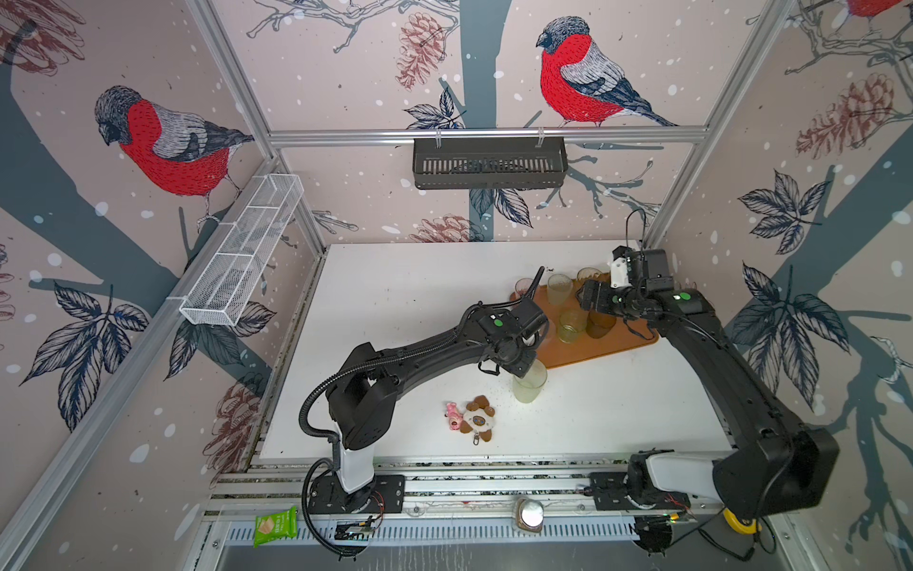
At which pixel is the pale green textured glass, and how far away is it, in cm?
(559, 286), 105.8 cm
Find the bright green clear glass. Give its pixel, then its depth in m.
(572, 324), 0.993 m
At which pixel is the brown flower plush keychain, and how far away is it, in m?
(478, 415), 0.826 m
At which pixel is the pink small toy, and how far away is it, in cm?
(455, 417), 81.4 cm
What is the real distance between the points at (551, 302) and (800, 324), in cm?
55.3
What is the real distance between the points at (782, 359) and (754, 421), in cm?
45.2
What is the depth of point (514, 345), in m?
0.61
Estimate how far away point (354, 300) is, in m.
1.08
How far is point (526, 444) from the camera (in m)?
0.81
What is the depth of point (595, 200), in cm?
114.1
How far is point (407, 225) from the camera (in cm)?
121.8
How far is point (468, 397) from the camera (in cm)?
88.1
